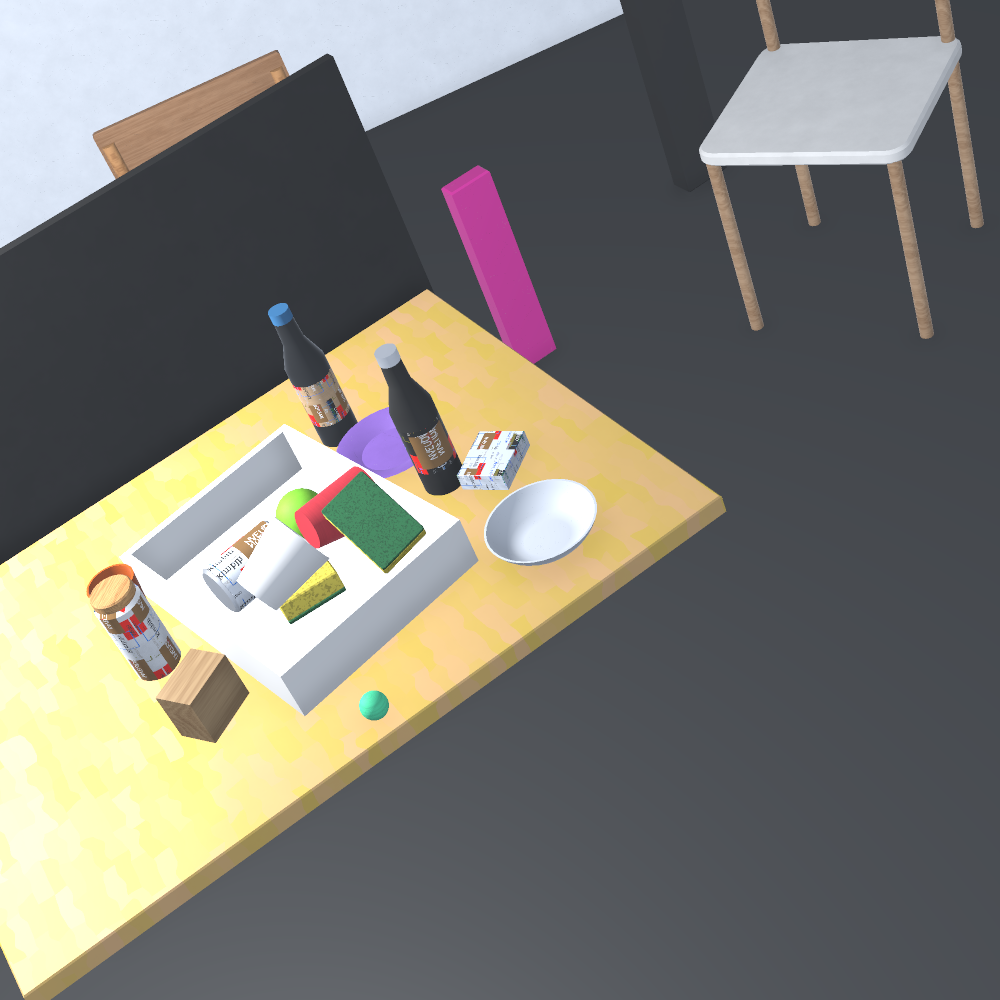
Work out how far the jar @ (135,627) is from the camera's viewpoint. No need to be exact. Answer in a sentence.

From the viewpoint of this photo, the jar @ (135,627) is 2.1 metres away.

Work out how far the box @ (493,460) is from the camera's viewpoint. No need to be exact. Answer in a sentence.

From the viewpoint of this photo, the box @ (493,460) is 2.2 metres away.

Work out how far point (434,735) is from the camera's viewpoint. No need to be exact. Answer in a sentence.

From the viewpoint of this photo, point (434,735) is 3.0 metres away.

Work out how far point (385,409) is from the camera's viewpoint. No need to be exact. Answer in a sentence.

From the viewpoint of this photo, point (385,409) is 2.4 metres away.

